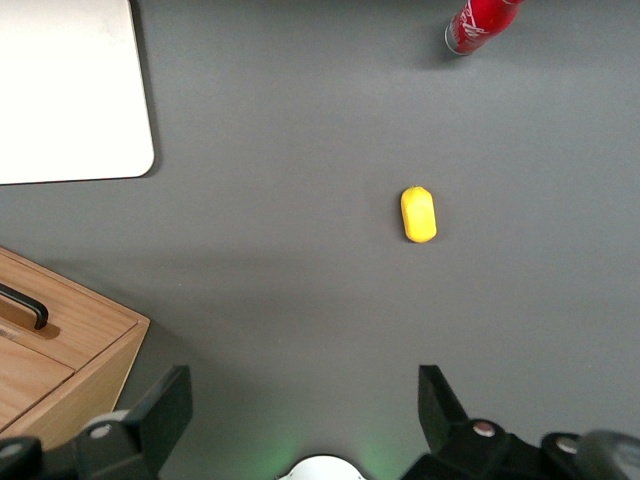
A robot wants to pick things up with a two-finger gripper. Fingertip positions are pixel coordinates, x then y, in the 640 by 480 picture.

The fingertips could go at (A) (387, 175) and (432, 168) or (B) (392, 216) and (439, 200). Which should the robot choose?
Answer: B

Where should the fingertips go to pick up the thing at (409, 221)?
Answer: [[395, 216], [437, 209]]

